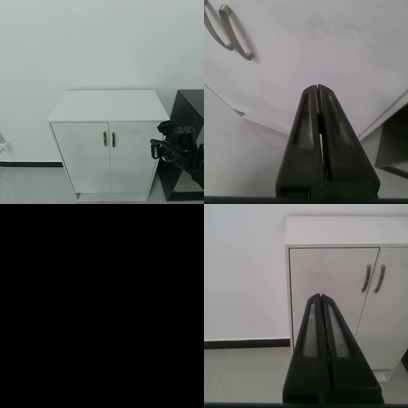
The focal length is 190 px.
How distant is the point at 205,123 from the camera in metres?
1.044

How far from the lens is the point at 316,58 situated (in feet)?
0.937

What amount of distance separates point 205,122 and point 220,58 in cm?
77.8

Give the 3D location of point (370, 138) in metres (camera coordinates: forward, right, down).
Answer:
(0.957, 0.328, 0.187)

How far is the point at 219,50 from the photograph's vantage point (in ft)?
1.207

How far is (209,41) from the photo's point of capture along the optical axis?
350mm

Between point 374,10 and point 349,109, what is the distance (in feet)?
0.834

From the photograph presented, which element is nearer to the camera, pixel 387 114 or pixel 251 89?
pixel 387 114

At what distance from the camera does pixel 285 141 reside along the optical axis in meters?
0.985

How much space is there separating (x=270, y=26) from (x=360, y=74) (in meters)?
0.149

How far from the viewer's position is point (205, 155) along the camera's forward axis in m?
0.995

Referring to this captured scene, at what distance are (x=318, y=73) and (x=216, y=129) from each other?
2.961 feet

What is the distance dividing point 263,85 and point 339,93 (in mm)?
198

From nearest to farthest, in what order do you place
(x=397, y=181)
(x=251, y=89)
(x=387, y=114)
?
(x=387, y=114)
(x=251, y=89)
(x=397, y=181)

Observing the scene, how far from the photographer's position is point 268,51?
0.314 m

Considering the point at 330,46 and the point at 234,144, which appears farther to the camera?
the point at 234,144

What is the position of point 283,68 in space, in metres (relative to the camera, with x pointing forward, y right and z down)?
(0.348, -0.042, -0.063)

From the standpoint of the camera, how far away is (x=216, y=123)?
1.039 m

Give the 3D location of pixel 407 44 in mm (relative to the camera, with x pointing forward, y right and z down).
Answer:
(207, 112, -64)

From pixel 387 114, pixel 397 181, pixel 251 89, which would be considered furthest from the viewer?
pixel 397 181

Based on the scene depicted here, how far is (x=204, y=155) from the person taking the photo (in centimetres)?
99.5

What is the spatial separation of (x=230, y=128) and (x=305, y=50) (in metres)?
0.886

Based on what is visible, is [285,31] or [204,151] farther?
[204,151]
